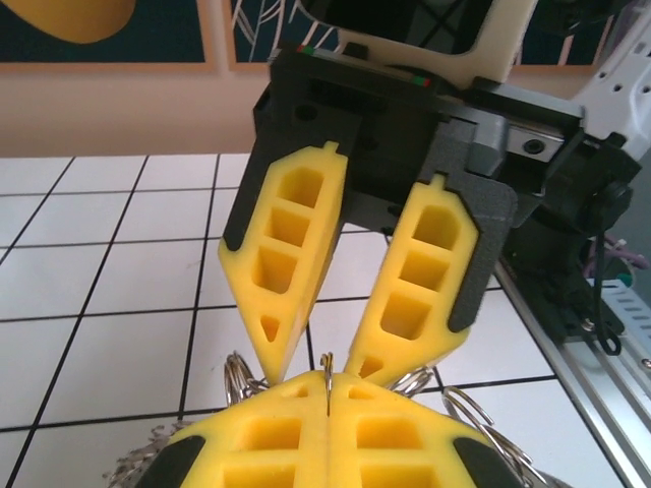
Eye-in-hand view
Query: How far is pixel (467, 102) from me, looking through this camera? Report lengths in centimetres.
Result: 12.0 cm.
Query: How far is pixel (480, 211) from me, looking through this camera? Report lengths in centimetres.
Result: 10.3 cm.
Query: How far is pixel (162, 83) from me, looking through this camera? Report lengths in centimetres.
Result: 57.0 cm.
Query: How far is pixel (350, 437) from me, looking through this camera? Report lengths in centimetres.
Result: 6.5 cm.
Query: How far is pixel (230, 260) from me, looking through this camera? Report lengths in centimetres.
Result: 10.5 cm.
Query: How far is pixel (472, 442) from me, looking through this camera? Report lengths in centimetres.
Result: 6.3 cm.
